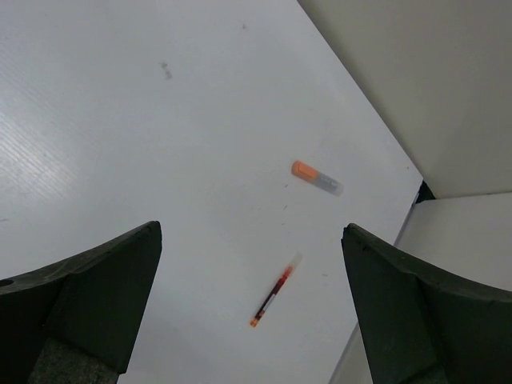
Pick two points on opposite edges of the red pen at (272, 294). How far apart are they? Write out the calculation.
Real size ≈ 14.1 cm
Edges: (251, 325), (300, 254)
Size in the image = √((300 - 251)² + (325 - 254)²) = 86 px
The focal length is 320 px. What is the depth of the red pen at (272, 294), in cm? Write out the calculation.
Depth = focal length × real size / size in the image = 320 × 14.1 / 86 = 52.5 cm
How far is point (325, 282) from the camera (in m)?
0.569
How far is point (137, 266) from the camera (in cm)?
12.2
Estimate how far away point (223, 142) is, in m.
0.489
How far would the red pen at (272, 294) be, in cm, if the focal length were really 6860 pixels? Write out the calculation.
Depth = focal length × real size / size in the image = 6860 × 14.1 / 86 = 1124.7 cm
